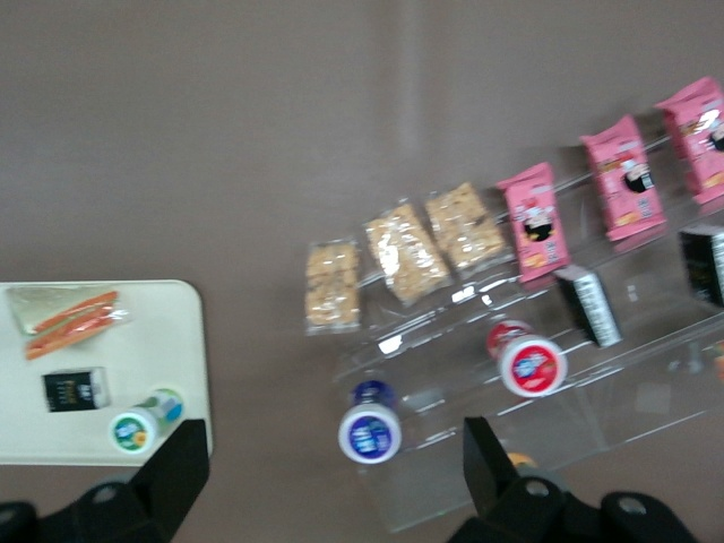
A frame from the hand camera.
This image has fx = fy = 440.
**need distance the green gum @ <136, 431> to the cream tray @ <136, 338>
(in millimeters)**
roughly 131 millimetres

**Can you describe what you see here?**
A clear stepped rack holds pink packets, clear-wrapped snacks, small black-and-white boxes and round tubs, while a pale tray to the left holds a few similar packaged items, with black gripper parts at the bottom edge.

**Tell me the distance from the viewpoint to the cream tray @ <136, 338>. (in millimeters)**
roughly 595 millimetres

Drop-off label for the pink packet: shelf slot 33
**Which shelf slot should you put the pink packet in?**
The pink packet goes in shelf slot 33.

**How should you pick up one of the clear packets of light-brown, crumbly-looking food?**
Grip it gently by its edges so the contents don't get crushed.

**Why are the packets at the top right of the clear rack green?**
They're pink, not green.

